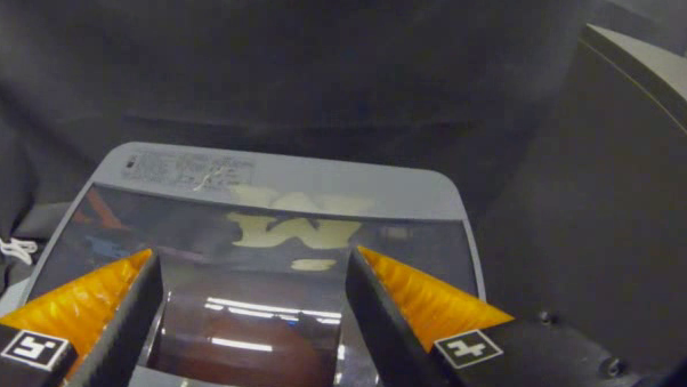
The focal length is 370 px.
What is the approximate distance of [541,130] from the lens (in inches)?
18.89

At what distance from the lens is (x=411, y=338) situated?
0.100 metres

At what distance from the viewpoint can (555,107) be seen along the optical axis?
450 mm

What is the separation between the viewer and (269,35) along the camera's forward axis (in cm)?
32.8

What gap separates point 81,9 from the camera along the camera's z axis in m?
0.266

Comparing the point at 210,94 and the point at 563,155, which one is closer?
the point at 210,94

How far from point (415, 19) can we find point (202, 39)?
0.223 m

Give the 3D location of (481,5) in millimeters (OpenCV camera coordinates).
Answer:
(158, -210, 320)

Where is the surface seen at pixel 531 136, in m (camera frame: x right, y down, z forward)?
(0.281, -0.076, 0.485)

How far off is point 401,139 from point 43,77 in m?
0.476

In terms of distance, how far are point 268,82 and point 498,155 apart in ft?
1.131

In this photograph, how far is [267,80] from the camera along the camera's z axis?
0.371m

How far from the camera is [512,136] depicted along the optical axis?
0.480 metres

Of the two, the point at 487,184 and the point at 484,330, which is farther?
the point at 487,184

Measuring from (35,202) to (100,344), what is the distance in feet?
2.218

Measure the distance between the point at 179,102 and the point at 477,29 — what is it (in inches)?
13.98

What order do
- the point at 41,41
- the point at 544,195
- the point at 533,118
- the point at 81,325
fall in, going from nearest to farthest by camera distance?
the point at 81,325, the point at 41,41, the point at 533,118, the point at 544,195

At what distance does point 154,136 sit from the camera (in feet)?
1.389

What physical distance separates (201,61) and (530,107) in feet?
1.391

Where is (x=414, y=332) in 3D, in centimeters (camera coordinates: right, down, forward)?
(2.4, 5.0, 10.5)

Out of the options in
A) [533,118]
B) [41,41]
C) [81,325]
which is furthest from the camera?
[533,118]

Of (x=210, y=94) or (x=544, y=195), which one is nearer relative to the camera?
(x=210, y=94)

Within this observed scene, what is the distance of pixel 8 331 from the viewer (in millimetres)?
59
